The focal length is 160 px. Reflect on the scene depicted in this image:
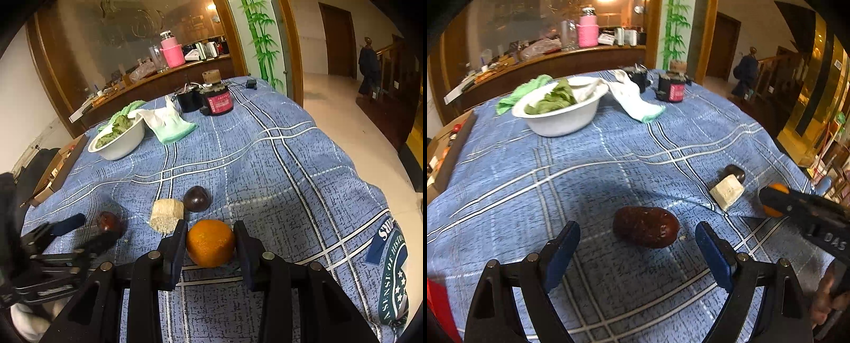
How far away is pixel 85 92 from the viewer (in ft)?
2.891

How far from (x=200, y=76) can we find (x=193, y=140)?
507 mm

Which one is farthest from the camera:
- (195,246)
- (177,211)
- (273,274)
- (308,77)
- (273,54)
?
(308,77)

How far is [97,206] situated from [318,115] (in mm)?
2091

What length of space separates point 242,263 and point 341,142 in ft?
5.499

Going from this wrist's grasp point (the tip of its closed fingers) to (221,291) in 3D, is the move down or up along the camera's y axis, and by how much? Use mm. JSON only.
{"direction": "down", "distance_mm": 50}

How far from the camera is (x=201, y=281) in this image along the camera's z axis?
0.117 m

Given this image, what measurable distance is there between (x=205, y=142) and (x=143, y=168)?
10.8 centimetres

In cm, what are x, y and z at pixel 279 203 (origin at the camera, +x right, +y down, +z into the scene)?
(6.5, 2.0, 14.1)

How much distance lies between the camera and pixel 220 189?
173 mm

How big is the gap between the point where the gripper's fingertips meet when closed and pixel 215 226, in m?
0.026

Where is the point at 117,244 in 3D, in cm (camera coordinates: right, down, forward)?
(-11.0, 7.5, 16.3)

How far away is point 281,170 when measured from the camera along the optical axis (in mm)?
159

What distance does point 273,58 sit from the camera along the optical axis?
0.568 metres

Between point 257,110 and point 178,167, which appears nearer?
point 178,167

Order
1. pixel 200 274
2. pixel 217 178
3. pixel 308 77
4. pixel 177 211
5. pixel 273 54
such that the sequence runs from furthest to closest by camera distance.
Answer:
pixel 308 77 → pixel 273 54 → pixel 217 178 → pixel 177 211 → pixel 200 274

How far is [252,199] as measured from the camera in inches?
5.89

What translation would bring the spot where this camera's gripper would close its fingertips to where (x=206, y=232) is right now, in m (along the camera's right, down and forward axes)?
(-0.003, -0.004, -0.028)

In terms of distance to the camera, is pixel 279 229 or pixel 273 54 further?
pixel 273 54

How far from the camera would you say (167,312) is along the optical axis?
10.2cm

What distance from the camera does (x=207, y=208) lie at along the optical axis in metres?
0.161

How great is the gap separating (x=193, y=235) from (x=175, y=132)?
8.57 inches

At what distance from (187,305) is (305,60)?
417.4 cm

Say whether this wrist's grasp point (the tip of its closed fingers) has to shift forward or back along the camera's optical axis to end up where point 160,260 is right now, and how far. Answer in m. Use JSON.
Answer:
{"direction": "back", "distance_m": 0.057}

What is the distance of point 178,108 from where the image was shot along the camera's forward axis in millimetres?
373

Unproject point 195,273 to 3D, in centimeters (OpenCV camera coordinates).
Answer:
(-1.2, 7.8, 12.3)

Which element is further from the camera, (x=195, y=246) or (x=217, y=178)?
(x=217, y=178)
